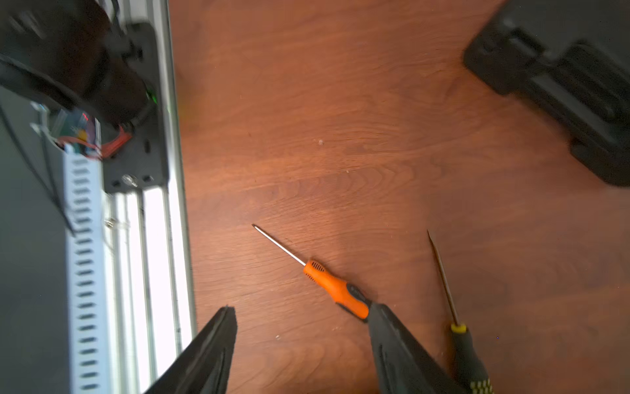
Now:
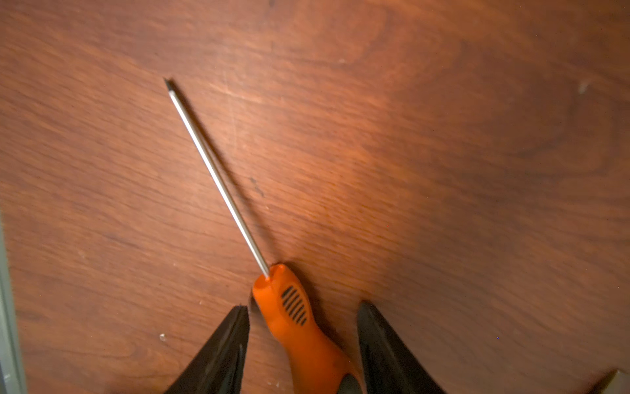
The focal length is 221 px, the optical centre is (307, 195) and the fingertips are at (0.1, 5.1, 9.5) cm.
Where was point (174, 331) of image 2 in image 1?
[282, 329]
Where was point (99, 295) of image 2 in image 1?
[244, 332]
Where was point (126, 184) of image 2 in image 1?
[246, 266]
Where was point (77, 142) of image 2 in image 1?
[225, 261]
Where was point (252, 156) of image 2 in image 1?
[282, 231]
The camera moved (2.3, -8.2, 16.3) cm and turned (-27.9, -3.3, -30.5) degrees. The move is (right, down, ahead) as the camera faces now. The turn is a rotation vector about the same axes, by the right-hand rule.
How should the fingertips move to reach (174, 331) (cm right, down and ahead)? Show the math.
Match in image 1: (282, 329)
Lens distortion: small
Corrected for the turn = (282, 329) rotated by (27.9, 3.3, 30.5) degrees = (267, 189)
Disparity in y = 189 - 331 = -142 px
Pixels from centre = 189 - 195 = -6 px
Depth = (focal length × move down - pixels from centre × move ahead) / disparity = (221 × (-8.2) - (-6) × 16.3) / (-142) = (-1812.2 - (-97.8)) / (-142) = -1714.4 / (-142) = 12.1 cm
Right of the camera ≈ -7.3 cm
Down from the camera ≈ 7.0 cm
Offset = (right, down, depth) - fingertips = (-7.3, 7.0, 12.1) - (0.1, 5.1, 9.5) = (-7.4, 1.9, 2.6) cm
Between the fingers? no
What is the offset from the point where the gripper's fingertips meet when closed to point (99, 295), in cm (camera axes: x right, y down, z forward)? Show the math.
Match in image 1: (244, 332)
Lens distortion: small
Corrected for the turn = (244, 332) rotated by (27.9, 3.3, 30.5) degrees = (237, 174)
Disparity in x = 237 - 99 = 138 px
Pixels from centre = 237 - 307 = -70 px
Depth = (focal length × move right - pixels from centre × move ahead) / disparity = (221 × 2.3 - (-70) × 16.3) / 138 = (508.3 - (-1141)) / 138 = 1649.3 / 138 = 12.0 cm
Right of the camera ≈ -11.3 cm
Down from the camera ≈ 5.1 cm
Offset = (right, down, depth) - fingertips = (-11.3, 5.1, 12.0) - (0.1, 5.1, 9.5) = (-11.4, 0.0, 2.5) cm
Between the fingers? no
